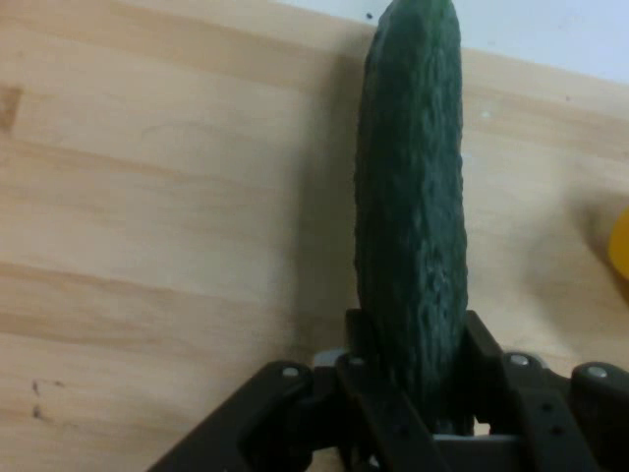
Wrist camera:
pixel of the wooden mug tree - Not in the image
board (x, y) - column 148, row 196
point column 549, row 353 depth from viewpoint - 24.0 centimeters
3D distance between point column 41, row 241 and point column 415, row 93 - 14.0 centimeters
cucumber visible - Yes
